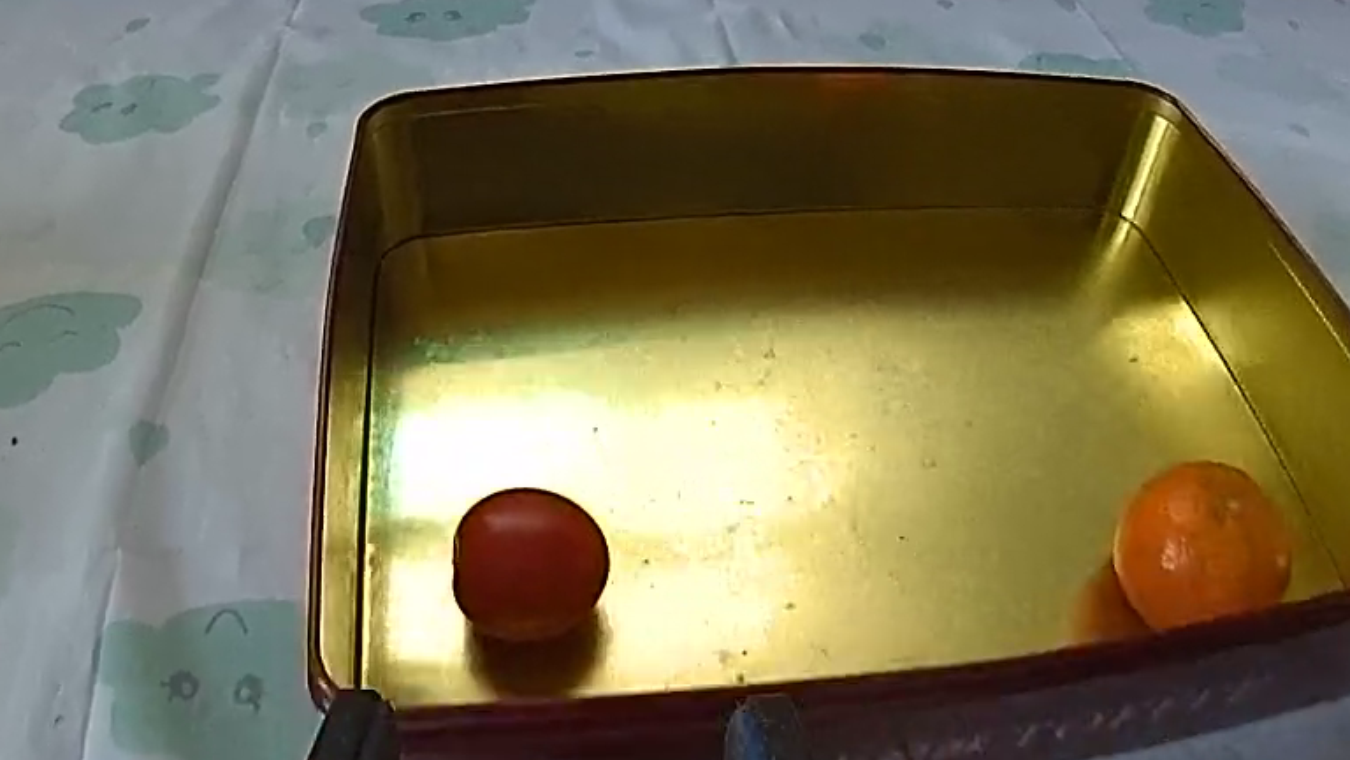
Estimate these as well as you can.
Question: A horizontal scan of the image sees the orange @ column 1201, row 542 before the tomato @ column 531, row 562. At which edge, right or left, does the scan finish?
Answer: Left

Question: Could the gripper sweep through the whole left half of the photo and hit the part of the shallow gold-lined tin @ column 1326, row 303?
Answer: No

Question: Would taping a card over the right half of the image leave the shallow gold-lined tin @ column 1326, row 303 mostly uncovered?
Answer: No

Question: Which direction, as seen by the camera, would carry the orange @ column 1201, row 542 away from the tomato @ column 531, row 562 rather than toward it: right or left?
Answer: Right

